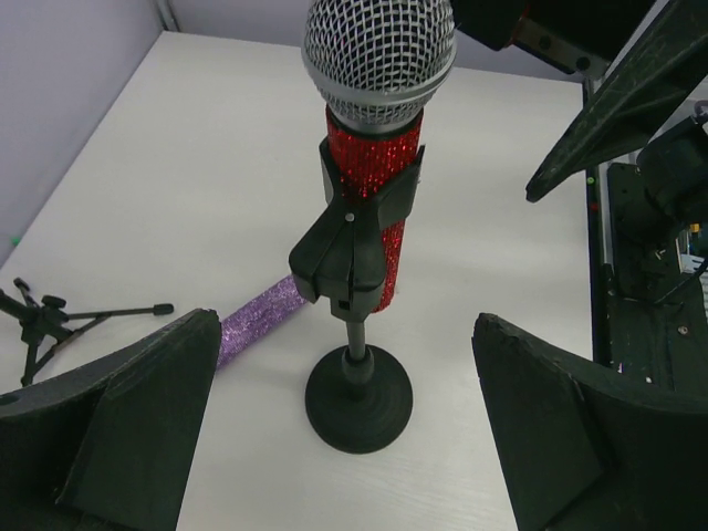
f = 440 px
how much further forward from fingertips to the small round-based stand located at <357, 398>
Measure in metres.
0.095 metres.
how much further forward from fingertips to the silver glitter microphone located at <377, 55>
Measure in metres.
0.051 metres.
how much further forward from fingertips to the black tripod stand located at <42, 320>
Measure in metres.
0.152 metres.
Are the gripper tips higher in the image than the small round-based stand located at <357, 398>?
Yes.
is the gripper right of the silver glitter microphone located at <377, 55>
No.
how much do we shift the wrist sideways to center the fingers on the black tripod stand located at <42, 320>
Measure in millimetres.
Left: 303 millimetres.
